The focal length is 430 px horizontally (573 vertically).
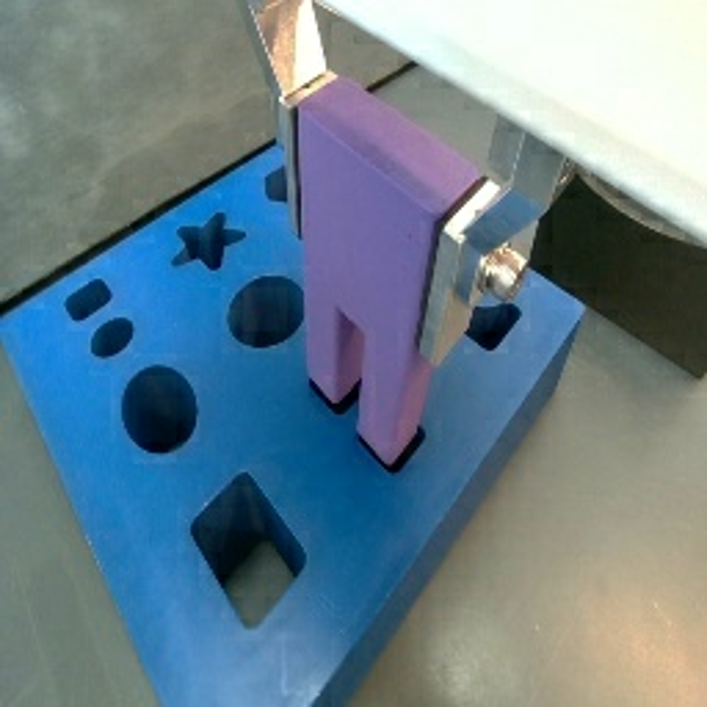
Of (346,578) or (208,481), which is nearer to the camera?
(346,578)

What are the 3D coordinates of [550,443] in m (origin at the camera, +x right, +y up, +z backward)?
(0.115, -0.036, -0.241)

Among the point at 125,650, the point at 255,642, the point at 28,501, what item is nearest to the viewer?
the point at 255,642

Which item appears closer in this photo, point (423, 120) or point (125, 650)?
point (125, 650)

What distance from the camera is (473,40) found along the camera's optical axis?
7.3 centimetres

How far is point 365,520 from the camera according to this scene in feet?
0.558

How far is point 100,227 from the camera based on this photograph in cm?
34.7

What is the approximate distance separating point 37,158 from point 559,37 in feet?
1.253

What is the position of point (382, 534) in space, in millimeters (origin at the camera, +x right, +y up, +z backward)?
(14, -51, -167)

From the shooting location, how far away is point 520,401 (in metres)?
0.196

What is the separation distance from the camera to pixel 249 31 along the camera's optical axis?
0.129m

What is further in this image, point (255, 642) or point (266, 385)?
point (266, 385)

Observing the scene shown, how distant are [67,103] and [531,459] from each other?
38.8 cm

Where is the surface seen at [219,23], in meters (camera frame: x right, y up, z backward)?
(-0.117, 0.232, -0.398)

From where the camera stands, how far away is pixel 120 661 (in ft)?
0.632

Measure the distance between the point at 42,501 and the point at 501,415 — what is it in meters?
0.243

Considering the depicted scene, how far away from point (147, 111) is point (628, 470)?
403 mm

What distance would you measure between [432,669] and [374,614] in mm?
54

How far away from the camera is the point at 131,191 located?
0.359 m

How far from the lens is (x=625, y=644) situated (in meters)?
0.187

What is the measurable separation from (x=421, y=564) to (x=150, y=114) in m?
0.353

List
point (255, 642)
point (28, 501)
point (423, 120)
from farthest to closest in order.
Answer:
point (423, 120), point (28, 501), point (255, 642)

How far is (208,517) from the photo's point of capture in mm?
179
